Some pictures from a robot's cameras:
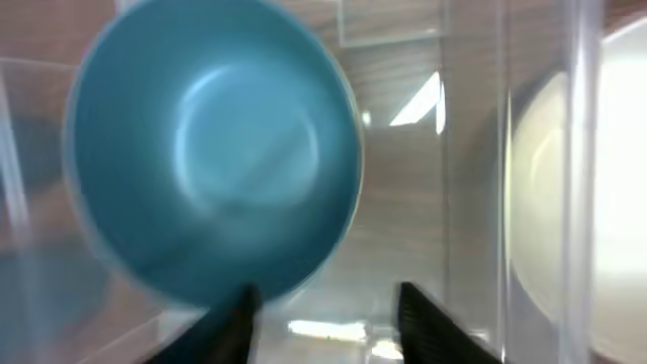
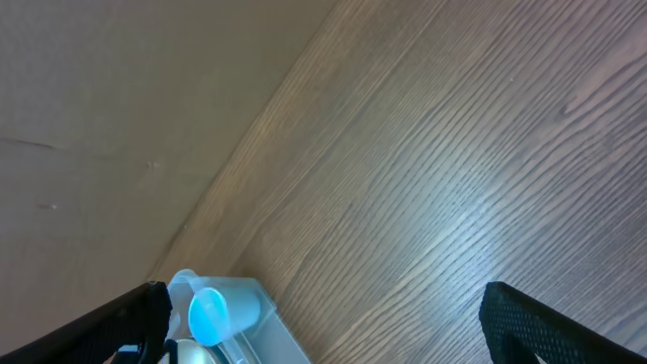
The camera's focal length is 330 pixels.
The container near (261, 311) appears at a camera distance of 52.1 centimeters.
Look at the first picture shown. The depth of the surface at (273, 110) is 22.0 centimeters.
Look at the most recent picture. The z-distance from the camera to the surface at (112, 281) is 65.7 centimeters.
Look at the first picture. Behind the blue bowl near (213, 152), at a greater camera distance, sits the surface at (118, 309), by 7.2 centimeters.
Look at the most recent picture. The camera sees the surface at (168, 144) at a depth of 52.8 centimeters.
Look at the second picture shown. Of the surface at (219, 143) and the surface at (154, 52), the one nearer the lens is the surface at (154, 52).
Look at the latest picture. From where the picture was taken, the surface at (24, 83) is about 36.8 centimeters away.
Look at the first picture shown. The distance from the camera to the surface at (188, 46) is 20.3 centimeters.
